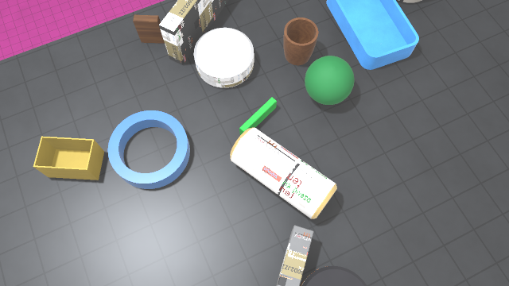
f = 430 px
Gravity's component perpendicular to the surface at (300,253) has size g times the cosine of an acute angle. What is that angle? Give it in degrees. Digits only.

0

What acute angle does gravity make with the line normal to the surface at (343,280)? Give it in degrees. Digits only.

0

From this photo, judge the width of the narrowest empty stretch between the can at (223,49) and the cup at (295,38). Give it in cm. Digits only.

4.3

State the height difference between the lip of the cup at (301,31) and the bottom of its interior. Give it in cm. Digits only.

5.4

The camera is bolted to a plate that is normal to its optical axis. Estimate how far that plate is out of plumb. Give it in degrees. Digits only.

67

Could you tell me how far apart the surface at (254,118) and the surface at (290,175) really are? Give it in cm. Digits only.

10.5

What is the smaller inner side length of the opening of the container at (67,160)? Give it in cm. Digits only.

3.8

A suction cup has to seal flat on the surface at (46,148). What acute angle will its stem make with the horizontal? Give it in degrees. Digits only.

0

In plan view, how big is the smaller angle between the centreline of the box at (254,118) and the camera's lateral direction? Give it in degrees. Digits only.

47

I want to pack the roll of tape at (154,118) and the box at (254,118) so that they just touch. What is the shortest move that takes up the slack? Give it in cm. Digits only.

7.0

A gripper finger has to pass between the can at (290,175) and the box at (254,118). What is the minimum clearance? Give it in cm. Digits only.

0.6

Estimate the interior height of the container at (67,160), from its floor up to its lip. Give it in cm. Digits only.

4.0

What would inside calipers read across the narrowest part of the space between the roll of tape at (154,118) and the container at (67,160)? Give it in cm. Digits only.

1.3

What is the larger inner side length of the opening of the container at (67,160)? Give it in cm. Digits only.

6.4

